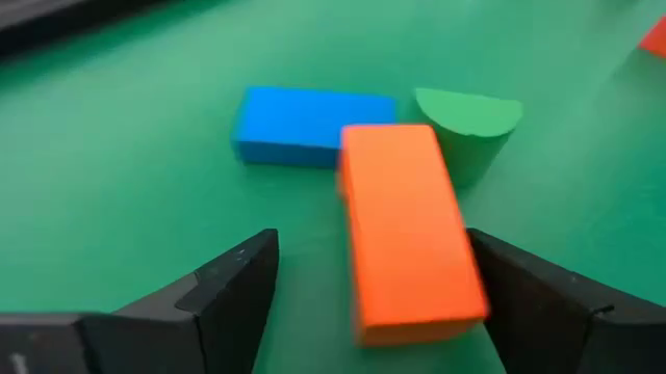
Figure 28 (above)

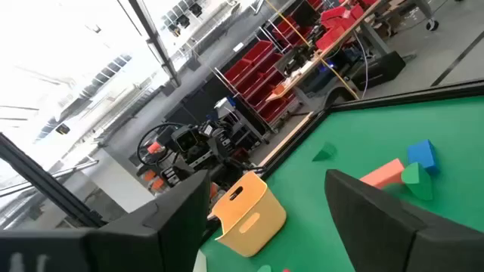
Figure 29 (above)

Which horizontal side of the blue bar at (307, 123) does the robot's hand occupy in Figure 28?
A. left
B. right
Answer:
B. right
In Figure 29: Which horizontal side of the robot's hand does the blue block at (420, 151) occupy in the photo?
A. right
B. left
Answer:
A. right
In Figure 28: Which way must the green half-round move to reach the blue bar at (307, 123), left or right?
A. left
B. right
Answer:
A. left
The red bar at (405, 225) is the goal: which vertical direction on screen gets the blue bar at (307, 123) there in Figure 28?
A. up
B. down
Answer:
B. down
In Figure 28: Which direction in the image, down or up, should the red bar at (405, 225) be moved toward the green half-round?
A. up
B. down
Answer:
A. up
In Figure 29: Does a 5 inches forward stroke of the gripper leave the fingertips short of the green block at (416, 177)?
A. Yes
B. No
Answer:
A. Yes
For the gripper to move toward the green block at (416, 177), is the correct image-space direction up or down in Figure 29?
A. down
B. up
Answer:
A. down
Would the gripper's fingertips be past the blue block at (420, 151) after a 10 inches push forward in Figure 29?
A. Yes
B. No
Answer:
A. Yes
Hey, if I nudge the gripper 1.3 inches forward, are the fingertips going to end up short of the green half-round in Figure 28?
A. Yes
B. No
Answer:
B. No
